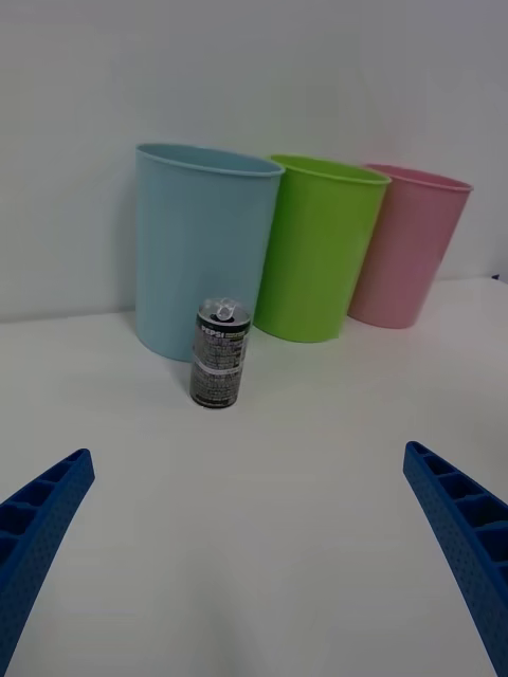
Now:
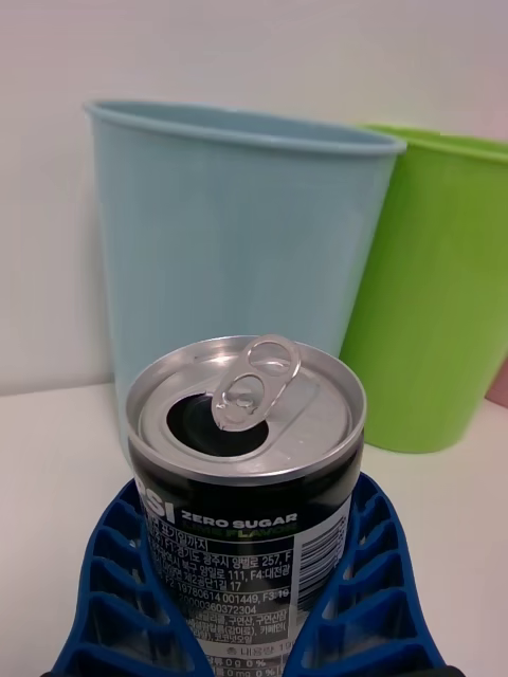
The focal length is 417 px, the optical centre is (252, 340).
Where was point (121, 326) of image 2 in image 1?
[151, 259]
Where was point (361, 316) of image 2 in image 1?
[274, 261]
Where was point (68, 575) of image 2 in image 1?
[129, 384]
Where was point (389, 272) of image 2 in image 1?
[286, 236]
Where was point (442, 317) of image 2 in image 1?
[314, 259]
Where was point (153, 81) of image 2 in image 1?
[159, 133]
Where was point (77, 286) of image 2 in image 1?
[110, 247]
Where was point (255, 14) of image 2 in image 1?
[212, 99]
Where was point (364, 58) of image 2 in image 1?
[272, 121]
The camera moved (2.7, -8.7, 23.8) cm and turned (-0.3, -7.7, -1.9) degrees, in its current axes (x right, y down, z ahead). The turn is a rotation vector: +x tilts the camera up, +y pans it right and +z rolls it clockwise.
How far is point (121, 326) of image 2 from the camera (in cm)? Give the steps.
Same point in image 1: (151, 259)
Lens distortion: small
Without the rotation = (151, 259) rotated by (0.3, 7.7, 1.9) degrees = (211, 256)
Shift in x = 211 − 121 = 90 px
Pixels from centre = 211 − 252 = -41 px
Depth = (focal length × move right − pixels from centre × move ahead) ÷ shift = (417 × 2.7 − (-41) × 23.8) ÷ 90 = (1125.9 − (-975.8)) ÷ 90 = 2101.7 ÷ 90 = 23.4 cm
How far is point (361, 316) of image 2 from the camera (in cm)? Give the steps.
Same point in image 1: (274, 261)
Lens distortion: small
Without the rotation = (274, 261) rotated by (0.3, 7.7, 1.9) degrees = (334, 259)
Shift in y = 259 − 316 = -57 px
Pixels from centre = 259 − 340 = -81 px
Depth = (focal length × move down − pixels from centre × move ahead) ÷ shift = (417 × (-8.7) − (-81) × 23.8) ÷ (-57) = (-3627.9 − (-1927.8)) ÷ (-57) = -1700.1 ÷ (-57) = 29.8 cm
